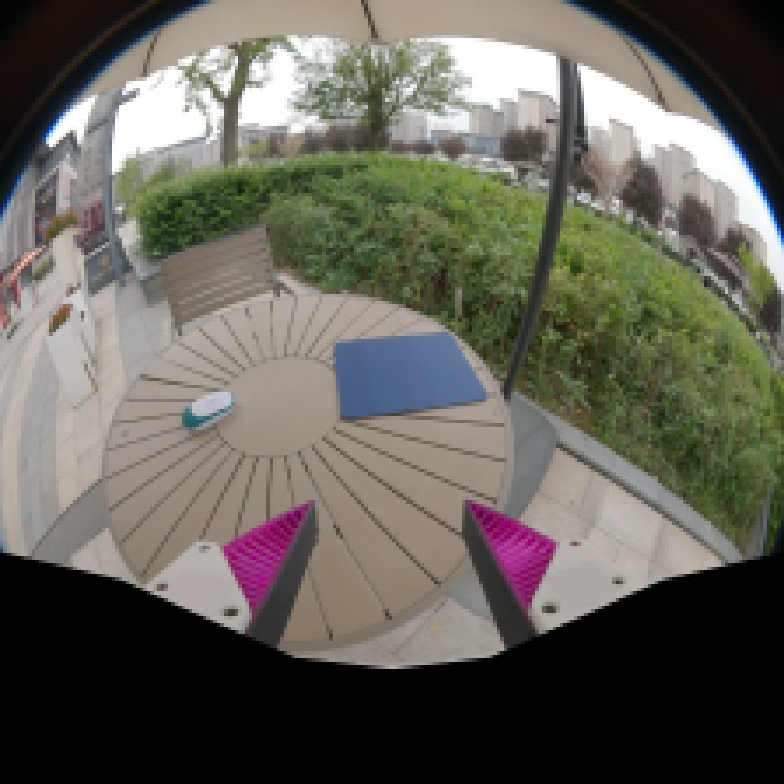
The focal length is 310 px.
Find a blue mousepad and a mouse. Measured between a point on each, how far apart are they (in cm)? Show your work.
Blue mousepad: at (411, 372), depth ≈ 55.9 cm
Mouse: at (211, 407), depth ≈ 44.4 cm
Offset across the image ≈ 33.9 cm
Depth offset = 55.9 - 44.4 = 11.5 cm
Straight-line distance = sqrt(offset across the image^2 + depth offset^2) = sqrt(33.9^2 + 11.5^2) = 35.8 cm
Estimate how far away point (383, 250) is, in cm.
202.6
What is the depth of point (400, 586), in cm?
29.8
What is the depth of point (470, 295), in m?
1.672
